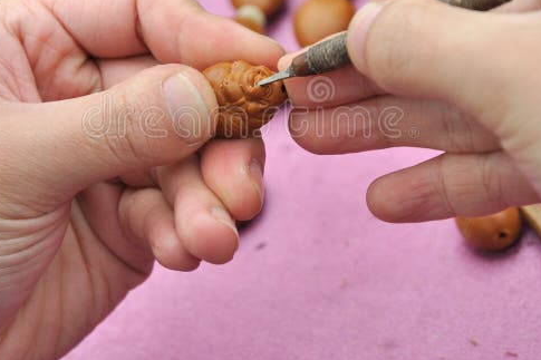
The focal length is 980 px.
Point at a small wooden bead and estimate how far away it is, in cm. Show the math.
Location: (491, 230)
Opposite edges: (461, 233), (520, 226)
Apparent size = √((520 - 461)² + (233 - 226)²) = 59 px
Physical size ≈ 1.7 cm
Depth = focal length · physical size / apparent size = 980 · 1.7 / 59 = 28.2 cm
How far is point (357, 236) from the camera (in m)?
0.30
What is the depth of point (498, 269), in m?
0.28
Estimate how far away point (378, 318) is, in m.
0.28
